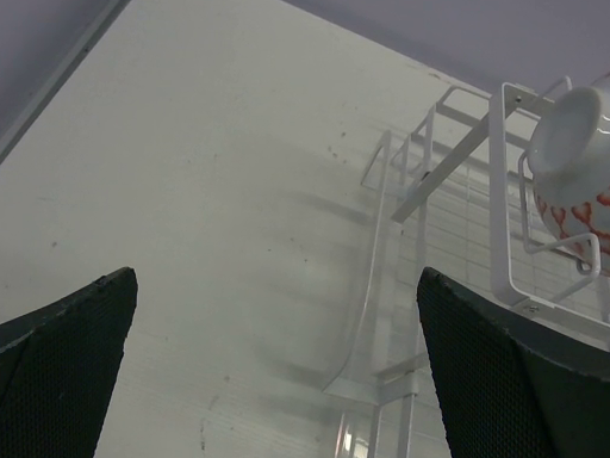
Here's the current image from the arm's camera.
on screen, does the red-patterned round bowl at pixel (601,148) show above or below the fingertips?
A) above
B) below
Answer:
A)
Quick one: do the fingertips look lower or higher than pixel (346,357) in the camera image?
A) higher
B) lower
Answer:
A)
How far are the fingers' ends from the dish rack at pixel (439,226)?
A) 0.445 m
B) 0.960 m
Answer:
A)
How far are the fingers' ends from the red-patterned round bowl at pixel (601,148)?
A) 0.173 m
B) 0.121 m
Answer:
A)
